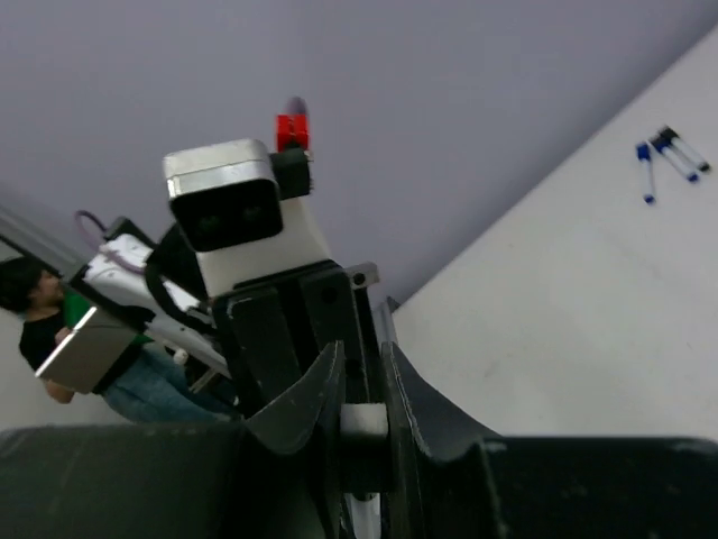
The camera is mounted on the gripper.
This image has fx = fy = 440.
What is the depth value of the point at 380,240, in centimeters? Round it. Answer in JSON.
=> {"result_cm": 77}
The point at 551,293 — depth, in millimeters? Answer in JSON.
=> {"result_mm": 527}
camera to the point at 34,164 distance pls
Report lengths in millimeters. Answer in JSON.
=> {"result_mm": 664}
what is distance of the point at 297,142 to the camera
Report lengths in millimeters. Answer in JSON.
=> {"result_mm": 192}
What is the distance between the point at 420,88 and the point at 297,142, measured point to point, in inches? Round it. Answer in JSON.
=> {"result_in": 21}
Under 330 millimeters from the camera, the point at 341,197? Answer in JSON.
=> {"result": false}
